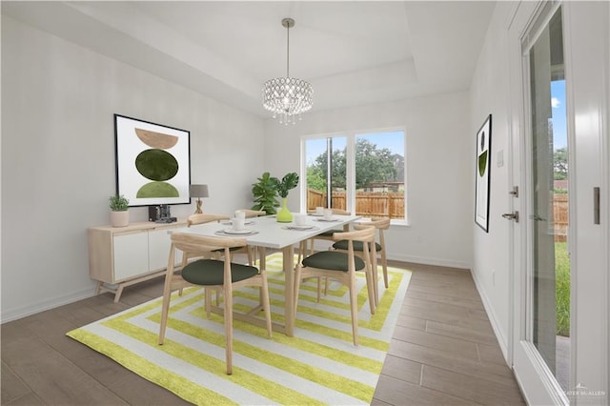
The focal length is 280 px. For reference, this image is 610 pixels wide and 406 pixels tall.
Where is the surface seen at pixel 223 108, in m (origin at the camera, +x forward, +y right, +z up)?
(4.55, -1.34, 1.56)

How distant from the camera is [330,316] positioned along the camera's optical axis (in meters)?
2.36

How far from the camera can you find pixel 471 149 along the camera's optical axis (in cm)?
381

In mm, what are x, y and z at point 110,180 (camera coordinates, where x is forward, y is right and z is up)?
(3059, -2152, 247)

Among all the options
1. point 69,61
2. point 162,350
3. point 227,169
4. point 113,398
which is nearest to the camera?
point 113,398

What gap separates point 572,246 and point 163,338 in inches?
90.2

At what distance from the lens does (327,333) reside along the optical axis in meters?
2.09

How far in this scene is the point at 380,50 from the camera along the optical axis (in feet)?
11.3

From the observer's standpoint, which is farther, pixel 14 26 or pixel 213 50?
pixel 213 50

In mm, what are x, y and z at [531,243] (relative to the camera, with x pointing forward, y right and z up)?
(1491, 1218, -218)

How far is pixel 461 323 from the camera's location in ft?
7.41

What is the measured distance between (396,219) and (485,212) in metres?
1.91

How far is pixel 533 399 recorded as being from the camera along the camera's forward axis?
1.31 m

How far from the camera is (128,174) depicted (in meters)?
3.20

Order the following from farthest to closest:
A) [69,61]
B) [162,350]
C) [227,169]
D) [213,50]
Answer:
[227,169] > [213,50] > [69,61] > [162,350]

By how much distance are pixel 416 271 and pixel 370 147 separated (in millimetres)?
2126

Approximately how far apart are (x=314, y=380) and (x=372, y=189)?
3544 millimetres

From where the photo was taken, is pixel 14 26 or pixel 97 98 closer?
pixel 14 26

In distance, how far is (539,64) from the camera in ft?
4.51

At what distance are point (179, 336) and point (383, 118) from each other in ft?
13.3

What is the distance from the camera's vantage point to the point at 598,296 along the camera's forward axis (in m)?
0.82

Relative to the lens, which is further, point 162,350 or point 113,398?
point 162,350

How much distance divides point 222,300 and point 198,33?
290 centimetres
